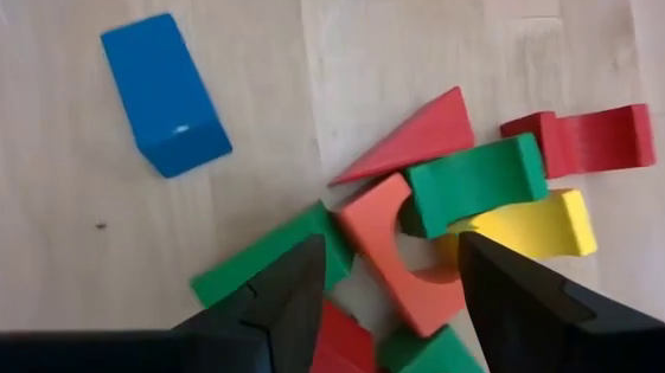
An arrow drawn on the photo from the blue block seen at <180, 135> to the green block seen at <488, 177> points which way horizontally, left or right? right
Which piece, right or left, would the blue block seen at <180, 135> land in if the picture were sliced top to bottom at a point between the green block seen at <488, 177> and the blue block seen at <180, 135>? left
